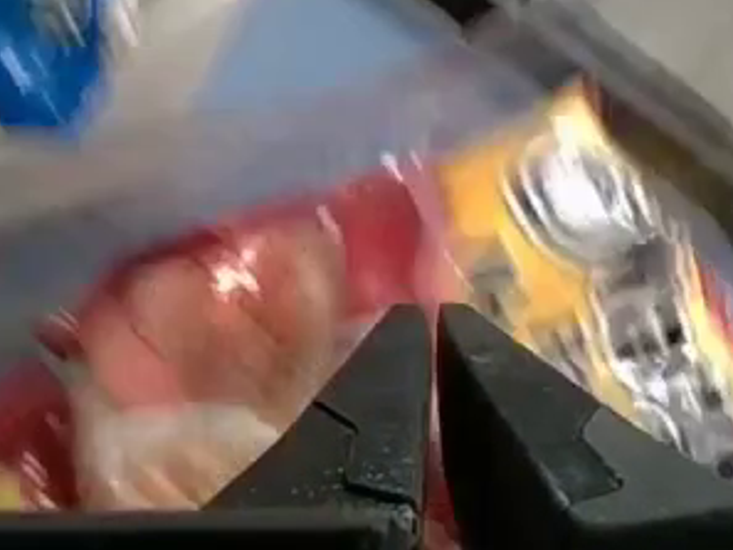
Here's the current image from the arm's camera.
Depth comparison between the surface at column 554, row 43 and the reddish packets near column 206, row 351: which is farther?
Answer: The surface at column 554, row 43.
Depth comparison between the surface at column 689, row 201 and the surface at column 67, row 464: which is farther?
Answer: The surface at column 689, row 201.
Depth comparison between the surface at column 630, row 247 and the surface at column 16, row 35: which is farther?
Answer: The surface at column 630, row 247.
Please compute the straight-line distance between the surface at column 16, row 35 and the reddish packets near column 206, row 351. Roughly is fine.
Answer: 49mm.
Tell me the distance from the viewpoint to the surface at column 712, row 437. Roughly is fine.
Answer: 116mm.
In three-dimensional space, how far apart are the surface at column 712, row 437 and the surface at column 494, row 311? Roughly is fine.
Answer: 35mm.
What's the z-distance of the surface at column 494, row 311 from the camera? Roughly is fine.
Answer: 121mm.
Judging from the image, how far is the surface at column 689, row 201 from the surface at column 554, row 43? Roughly is fine.
Answer: 65mm.
